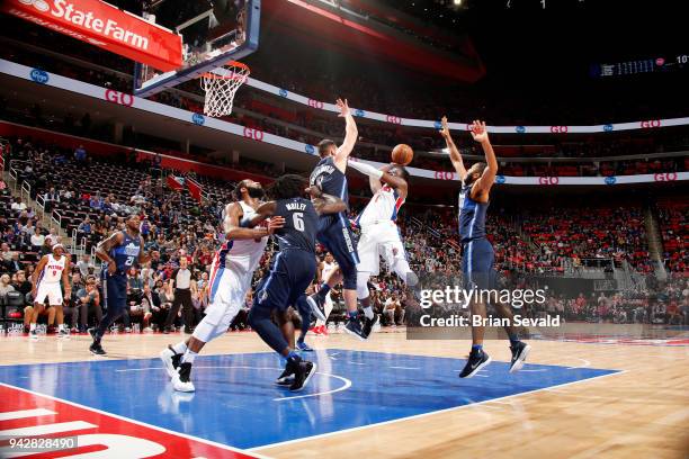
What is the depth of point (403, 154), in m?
6.250
